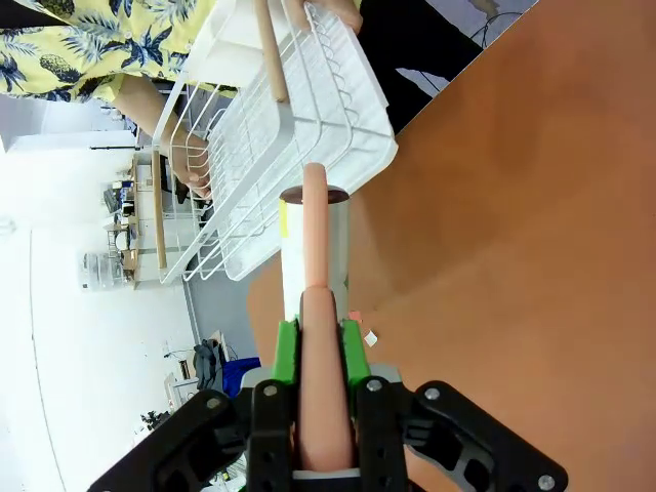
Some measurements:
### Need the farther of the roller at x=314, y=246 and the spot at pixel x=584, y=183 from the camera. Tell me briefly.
Looks like the spot at pixel x=584, y=183.

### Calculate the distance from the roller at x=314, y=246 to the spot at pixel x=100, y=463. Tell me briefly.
Approximately 576.3 centimeters.

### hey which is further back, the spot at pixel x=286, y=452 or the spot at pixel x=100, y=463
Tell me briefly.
The spot at pixel x=100, y=463, I'd say.

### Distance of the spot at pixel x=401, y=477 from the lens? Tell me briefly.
Close to 8.1 centimeters.

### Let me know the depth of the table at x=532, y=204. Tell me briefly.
37.3 centimeters.

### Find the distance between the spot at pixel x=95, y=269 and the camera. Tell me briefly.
About 484.3 centimeters from the camera.

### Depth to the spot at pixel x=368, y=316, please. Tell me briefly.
Roughly 63.0 centimeters.

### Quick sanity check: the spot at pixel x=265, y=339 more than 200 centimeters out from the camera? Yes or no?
No

